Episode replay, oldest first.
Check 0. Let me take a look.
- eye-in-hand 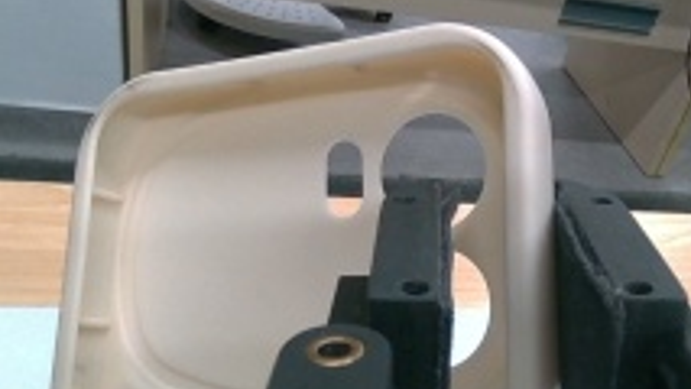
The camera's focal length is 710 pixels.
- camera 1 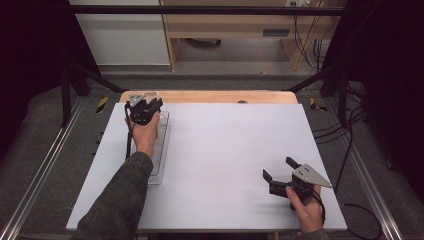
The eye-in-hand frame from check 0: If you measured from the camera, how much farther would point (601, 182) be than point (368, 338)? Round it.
Taking point (368, 338) as the reference, point (601, 182) is farther away by 60 inches.
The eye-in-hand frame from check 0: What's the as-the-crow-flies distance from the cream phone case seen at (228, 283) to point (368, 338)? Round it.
A string stretched from the cream phone case seen at (228, 283) to point (368, 338) would measure 3 inches.
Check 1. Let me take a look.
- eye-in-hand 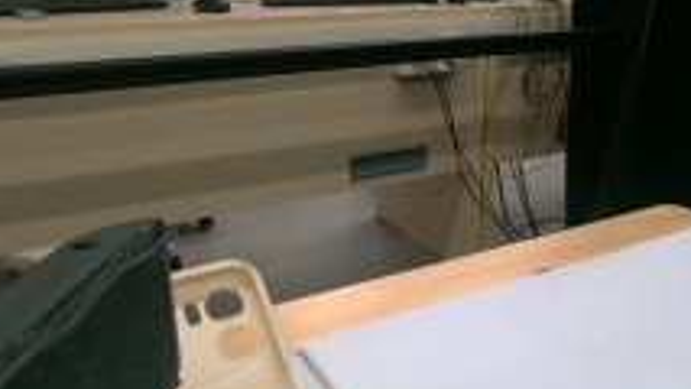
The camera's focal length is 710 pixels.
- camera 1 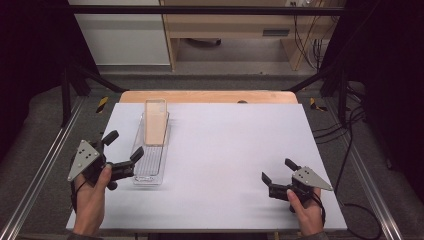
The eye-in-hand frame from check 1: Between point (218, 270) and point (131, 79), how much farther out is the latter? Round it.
The depth gap between point (218, 270) and the farther point (131, 79) is 29 inches.
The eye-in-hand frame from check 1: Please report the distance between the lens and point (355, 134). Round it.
Point (355, 134) appears at a camera distance of 66 inches.
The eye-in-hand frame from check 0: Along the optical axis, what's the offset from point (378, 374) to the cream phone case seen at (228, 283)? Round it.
The front-to-back separation from point (378, 374) back to the cream phone case seen at (228, 283) is 3 inches.
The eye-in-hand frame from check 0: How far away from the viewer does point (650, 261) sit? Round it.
The depth of point (650, 261) is 3 inches.
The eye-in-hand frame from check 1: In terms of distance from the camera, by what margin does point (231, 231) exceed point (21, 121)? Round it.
The depth gap between point (21, 121) and the farther point (231, 231) is 38 inches.
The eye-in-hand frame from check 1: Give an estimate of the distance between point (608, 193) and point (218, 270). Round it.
distance from point (608, 193) to point (218, 270) is roughly 57 inches
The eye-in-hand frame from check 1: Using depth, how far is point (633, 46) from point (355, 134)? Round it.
The real-world distance between point (633, 46) and point (355, 134) is approximately 26 inches.
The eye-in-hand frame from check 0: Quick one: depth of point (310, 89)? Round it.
The camera sees point (310, 89) at a depth of 6 inches.
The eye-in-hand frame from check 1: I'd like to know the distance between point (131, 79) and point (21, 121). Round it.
distance from point (131, 79) to point (21, 121) is roughly 15 inches
